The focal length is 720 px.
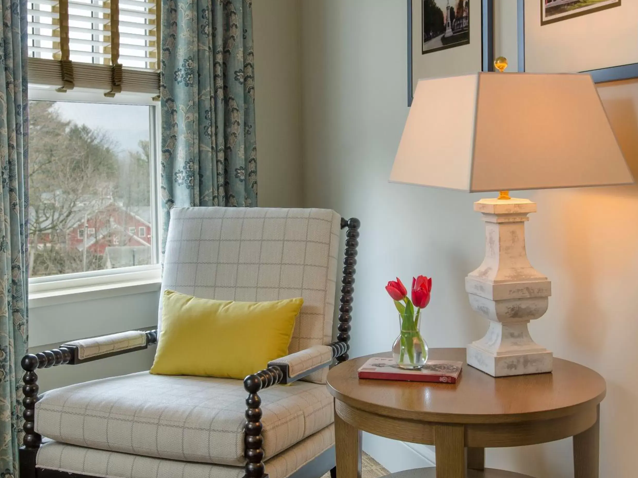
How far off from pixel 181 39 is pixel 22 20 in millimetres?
649

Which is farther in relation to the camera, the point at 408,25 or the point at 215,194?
the point at 215,194

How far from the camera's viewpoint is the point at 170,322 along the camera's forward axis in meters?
2.41

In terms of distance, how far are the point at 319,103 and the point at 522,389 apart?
1.93 metres

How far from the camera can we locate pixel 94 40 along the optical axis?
9.44 feet

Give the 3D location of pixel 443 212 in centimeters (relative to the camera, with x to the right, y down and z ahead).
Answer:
(43, -9, 248)

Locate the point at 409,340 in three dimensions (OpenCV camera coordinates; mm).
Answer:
(224, 251, 1790)

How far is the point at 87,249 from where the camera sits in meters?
2.97

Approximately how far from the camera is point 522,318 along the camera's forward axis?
174 centimetres

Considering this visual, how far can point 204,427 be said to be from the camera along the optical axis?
1.88 m

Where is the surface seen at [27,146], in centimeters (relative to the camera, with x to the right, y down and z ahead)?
(-108, -34, 260)

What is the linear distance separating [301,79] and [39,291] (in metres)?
1.53

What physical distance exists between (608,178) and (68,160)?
2.11 metres

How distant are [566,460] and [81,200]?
6.76ft

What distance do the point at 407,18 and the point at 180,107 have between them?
101cm

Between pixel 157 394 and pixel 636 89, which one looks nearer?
pixel 636 89

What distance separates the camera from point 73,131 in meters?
2.90

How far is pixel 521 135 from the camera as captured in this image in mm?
1596

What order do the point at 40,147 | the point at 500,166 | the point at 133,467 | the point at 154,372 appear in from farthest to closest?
the point at 40,147 > the point at 154,372 > the point at 133,467 > the point at 500,166

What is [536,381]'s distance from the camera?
170 centimetres

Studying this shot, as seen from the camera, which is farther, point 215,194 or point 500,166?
point 215,194

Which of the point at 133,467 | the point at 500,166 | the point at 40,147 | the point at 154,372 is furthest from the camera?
the point at 40,147

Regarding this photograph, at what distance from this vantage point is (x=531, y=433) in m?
1.53
